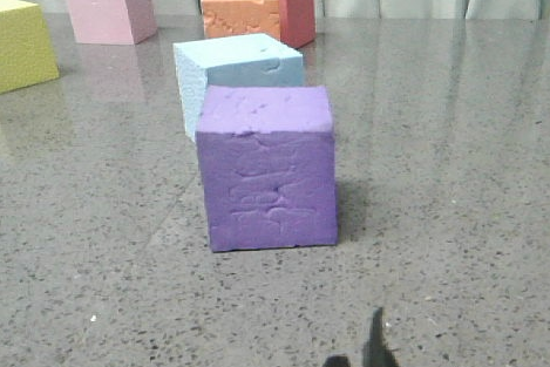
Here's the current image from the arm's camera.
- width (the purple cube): 5.8 centimetres.
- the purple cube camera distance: 25.0 centimetres.
